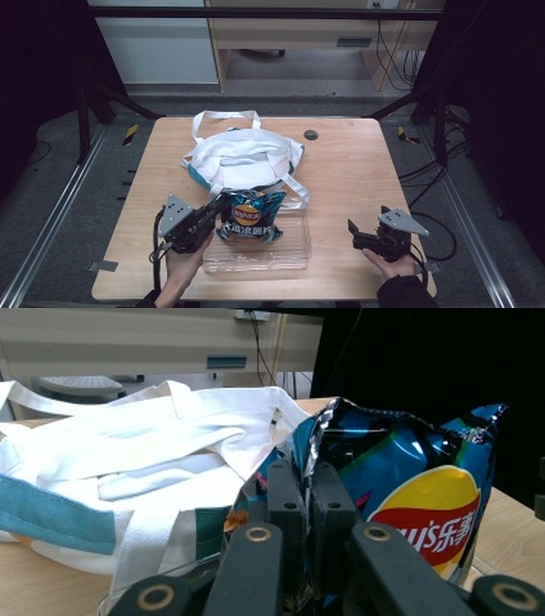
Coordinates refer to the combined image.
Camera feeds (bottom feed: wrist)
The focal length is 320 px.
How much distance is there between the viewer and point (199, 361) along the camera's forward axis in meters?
1.478

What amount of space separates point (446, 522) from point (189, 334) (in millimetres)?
1458

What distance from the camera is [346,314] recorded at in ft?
4.619

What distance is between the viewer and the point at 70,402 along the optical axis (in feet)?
5.447

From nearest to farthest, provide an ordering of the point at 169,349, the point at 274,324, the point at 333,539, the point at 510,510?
the point at 333,539
the point at 510,510
the point at 169,349
the point at 274,324

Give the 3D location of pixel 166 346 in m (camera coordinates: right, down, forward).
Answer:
(-0.467, -0.508, 1.371)

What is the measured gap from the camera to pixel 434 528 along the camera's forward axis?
0.426 feet

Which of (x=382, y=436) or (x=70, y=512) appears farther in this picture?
(x=70, y=512)

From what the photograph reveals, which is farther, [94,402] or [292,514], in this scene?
[94,402]

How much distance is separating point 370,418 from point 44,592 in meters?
0.272

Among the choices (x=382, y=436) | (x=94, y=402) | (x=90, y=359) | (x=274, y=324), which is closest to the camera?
(x=382, y=436)

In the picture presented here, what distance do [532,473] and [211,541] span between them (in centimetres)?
127.1

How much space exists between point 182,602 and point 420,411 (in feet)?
5.058

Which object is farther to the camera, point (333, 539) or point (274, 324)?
point (274, 324)

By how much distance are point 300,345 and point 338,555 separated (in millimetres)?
1733

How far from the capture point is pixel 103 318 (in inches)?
47.25

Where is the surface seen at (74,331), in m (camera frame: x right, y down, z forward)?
(-0.754, -0.497, 1.175)

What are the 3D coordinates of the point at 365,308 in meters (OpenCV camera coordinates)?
(0.395, -0.653, 1.351)

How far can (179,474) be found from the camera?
36.3 cm

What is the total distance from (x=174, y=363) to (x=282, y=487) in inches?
58.34

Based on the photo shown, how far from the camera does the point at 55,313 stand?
43.99 inches

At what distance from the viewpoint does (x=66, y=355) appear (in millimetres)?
1200

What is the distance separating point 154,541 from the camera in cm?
17.2
